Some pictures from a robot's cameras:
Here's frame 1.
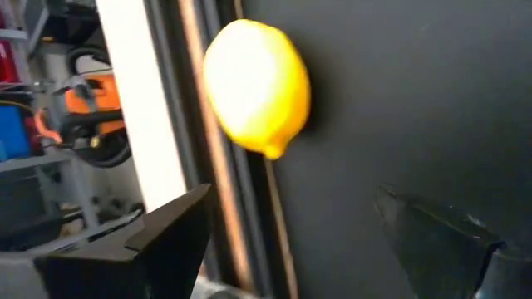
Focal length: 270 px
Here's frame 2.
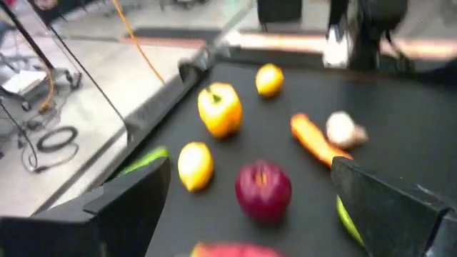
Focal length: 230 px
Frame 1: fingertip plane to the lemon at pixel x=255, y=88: 0.9 inches.
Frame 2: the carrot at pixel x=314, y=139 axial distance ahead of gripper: 9.5 inches.
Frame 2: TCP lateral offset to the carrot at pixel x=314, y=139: Right 4.8 inches.
